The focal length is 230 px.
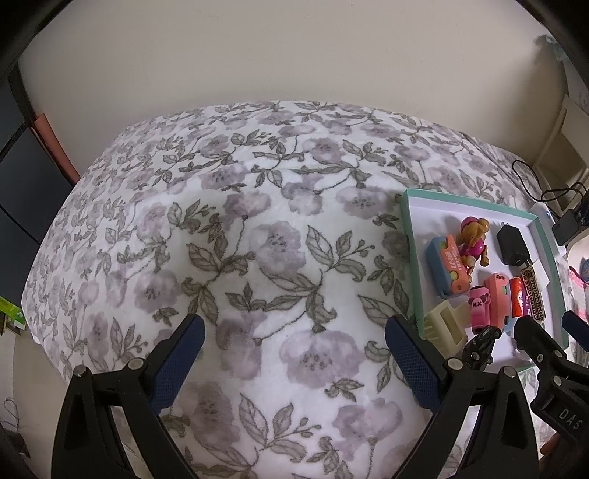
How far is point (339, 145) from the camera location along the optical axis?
13.12 inches

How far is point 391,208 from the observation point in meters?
0.266

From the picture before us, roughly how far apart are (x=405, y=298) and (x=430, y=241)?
70 mm

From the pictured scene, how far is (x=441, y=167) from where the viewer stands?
298 mm

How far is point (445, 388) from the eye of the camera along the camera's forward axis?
0.056 metres

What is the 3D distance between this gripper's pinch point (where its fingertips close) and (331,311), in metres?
0.093

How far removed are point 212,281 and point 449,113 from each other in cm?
58.0

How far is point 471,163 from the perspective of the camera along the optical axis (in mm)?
305

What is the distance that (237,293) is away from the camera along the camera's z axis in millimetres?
229

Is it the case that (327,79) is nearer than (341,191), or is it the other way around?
(341,191)

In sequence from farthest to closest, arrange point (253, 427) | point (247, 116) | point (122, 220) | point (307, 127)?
point (247, 116) → point (307, 127) → point (122, 220) → point (253, 427)

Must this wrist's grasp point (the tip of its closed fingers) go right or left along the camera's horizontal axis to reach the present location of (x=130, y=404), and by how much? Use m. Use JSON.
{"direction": "left", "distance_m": 0.049}

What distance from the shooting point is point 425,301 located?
0.667 ft

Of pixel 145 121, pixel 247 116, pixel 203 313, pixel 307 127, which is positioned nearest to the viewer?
pixel 203 313

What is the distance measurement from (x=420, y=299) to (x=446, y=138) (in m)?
0.377

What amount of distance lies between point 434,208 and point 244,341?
0.922 feet

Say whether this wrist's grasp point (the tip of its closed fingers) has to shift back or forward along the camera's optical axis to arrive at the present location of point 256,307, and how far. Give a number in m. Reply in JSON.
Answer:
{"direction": "forward", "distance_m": 0.090}

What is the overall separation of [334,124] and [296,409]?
0.435 m

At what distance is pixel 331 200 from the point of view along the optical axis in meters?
0.278

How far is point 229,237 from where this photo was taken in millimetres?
264

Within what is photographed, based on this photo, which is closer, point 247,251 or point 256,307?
point 256,307

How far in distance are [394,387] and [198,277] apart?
236 mm

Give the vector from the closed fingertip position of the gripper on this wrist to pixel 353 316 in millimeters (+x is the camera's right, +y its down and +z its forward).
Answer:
(58, 26, 78)

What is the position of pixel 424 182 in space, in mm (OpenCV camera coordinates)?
(194, -106, 284)

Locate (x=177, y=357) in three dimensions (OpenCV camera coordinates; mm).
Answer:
(-48, 43, 78)

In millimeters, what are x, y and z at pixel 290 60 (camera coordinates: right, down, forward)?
(-7, -418, 358)

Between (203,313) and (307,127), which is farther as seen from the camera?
(307,127)
